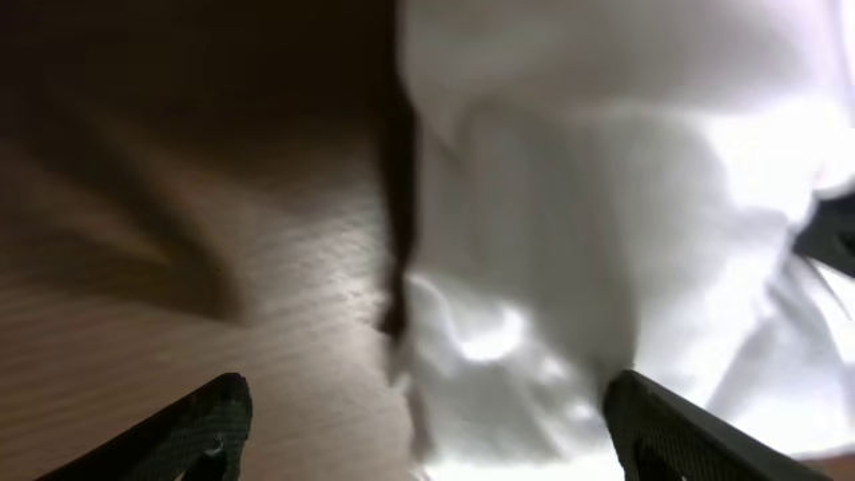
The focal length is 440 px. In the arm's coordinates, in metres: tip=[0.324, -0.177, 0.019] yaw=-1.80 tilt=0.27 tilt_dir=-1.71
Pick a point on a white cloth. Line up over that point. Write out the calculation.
White cloth: at (603, 229)
Spot straight below the gripper: (406, 340)
Gap right in the image: about 0.044 m
Gap up in the image: about 0.032 m
Image right, in the arm's axes = (cos(yaw), sin(yaw)) = (cos(-1.80), sin(-1.80)) = (-0.227, -0.974)
Image up, in the arm's axes = (-sin(yaw), cos(yaw)) = (0.974, -0.227)
Move = gap right * image right + gap up * image up = 0.044 * (-0.227, -0.974) + 0.032 * (0.974, -0.227) = (0.021, -0.050) m
Goal = tip + move = (0.324, -0.177) + (0.021, -0.050) = (0.345, -0.227) m
Length of the move = sqrt(0.021^2 + (-0.050)^2) = 0.054 m
Lined up before the move (within 0.02 m)? 0.054 >= 0.02, so no
